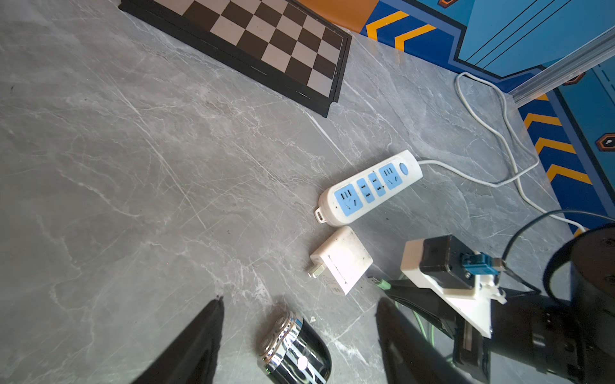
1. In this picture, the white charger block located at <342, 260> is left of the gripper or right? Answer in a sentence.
Aligning the TCP with the white charger block located at <342, 260> requires a shift to the right.
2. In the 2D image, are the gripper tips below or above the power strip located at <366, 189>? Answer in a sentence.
In the 2D image, the gripper tips are below the power strip located at <366, 189>.
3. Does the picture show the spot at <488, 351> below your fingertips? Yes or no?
Yes.
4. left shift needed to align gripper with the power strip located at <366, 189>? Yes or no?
no
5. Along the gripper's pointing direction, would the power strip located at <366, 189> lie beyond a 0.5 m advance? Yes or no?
no
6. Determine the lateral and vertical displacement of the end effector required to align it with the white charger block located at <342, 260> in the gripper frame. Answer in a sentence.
To center the white charger block located at <342, 260> on the tool axis, the gripper moves 0.049 m right and 0.096 m down.
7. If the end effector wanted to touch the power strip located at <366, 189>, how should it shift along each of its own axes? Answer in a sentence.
Using the gripper's own axes, the move from the fingertips to the power strip located at <366, 189> is 0.091 m right, 0.049 m down and 0.206 m forward.
